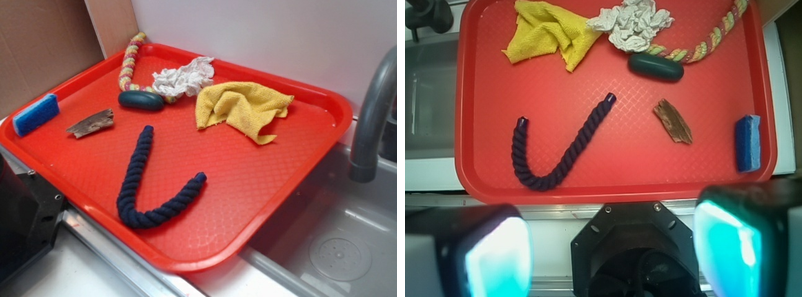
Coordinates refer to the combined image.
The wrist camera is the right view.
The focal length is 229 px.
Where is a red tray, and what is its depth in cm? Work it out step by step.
Position in the image: (488, 183)
Opposite edges: (456, 93), (769, 84)
Size in pixels = √((769 - 456)² + (93 - 84)²) = 313 px
Actual size ≈ 40.4 cm
Depth = focal length × actual size / size in pixels = 229 × 40.4 / 313 = 29.6 cm
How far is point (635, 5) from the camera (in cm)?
28.3
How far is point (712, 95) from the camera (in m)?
0.295
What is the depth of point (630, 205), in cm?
26.5
